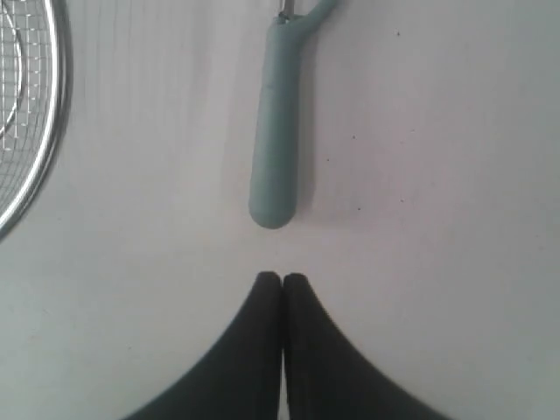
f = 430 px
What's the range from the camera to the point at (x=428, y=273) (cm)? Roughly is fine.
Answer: 24 centimeters
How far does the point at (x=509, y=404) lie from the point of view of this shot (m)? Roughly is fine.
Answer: 0.26 meters
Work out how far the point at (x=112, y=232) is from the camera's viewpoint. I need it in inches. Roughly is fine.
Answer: 9 inches
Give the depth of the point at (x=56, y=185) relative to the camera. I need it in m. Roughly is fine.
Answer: 0.23 meters
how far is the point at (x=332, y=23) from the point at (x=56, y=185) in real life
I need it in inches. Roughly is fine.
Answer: 7 inches
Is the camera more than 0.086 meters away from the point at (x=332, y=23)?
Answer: yes
